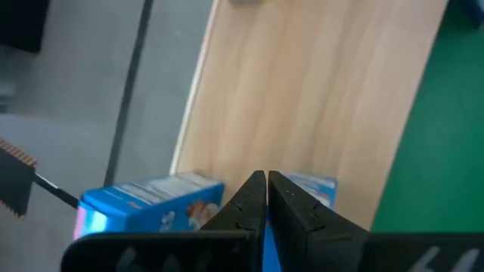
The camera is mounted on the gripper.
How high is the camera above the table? It's 0.222 m up.
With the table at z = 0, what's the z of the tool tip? The tips are 0.117 m up.
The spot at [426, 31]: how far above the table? It's 0.000 m up.
